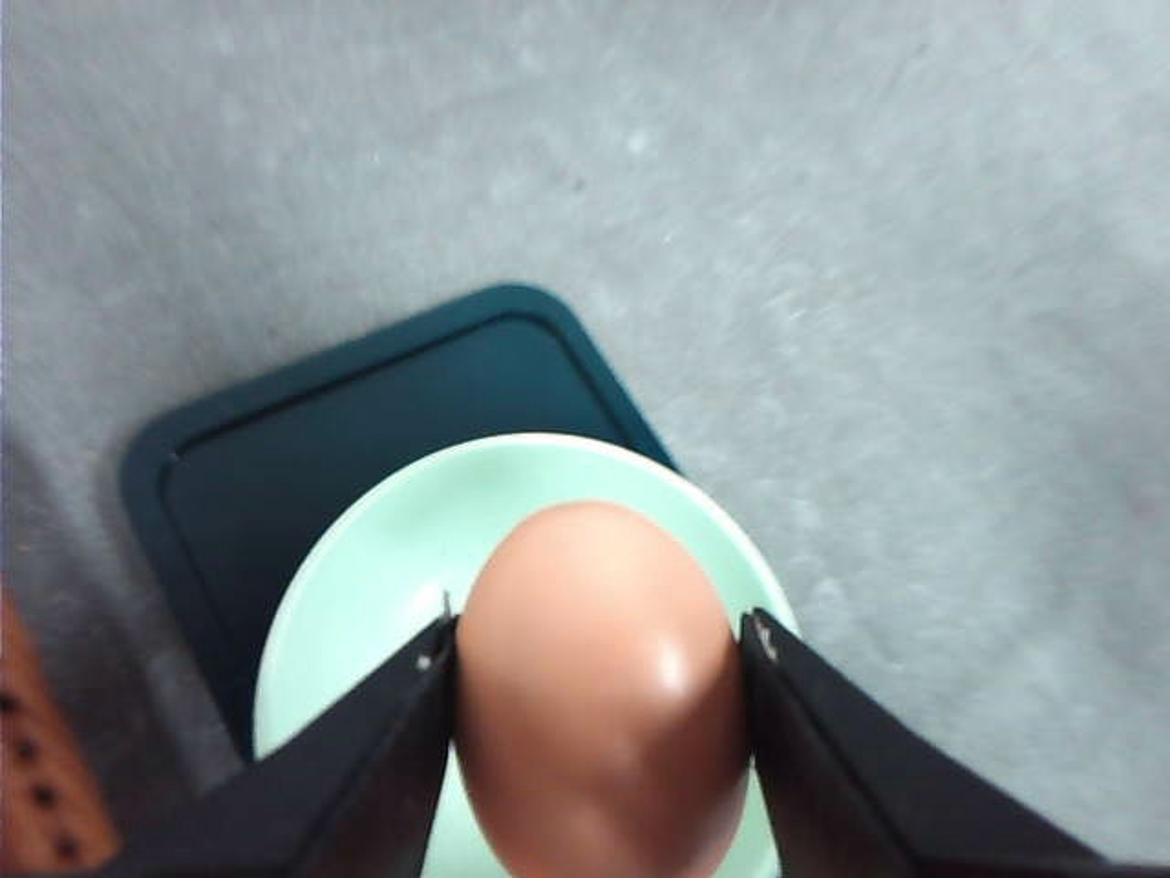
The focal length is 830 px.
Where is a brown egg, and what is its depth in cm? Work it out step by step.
Pixel: (604, 736)
Endpoints: (457, 689), (741, 689)
Span in the image = 741 - 457 = 284 px
True span ≈ 3.9 cm
Distance = focal length * true span / span in the image = 830 * 3.9 / 284 = 11.4 cm
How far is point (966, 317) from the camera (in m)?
0.379
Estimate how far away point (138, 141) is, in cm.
31.9
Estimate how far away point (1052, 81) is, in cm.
46.8
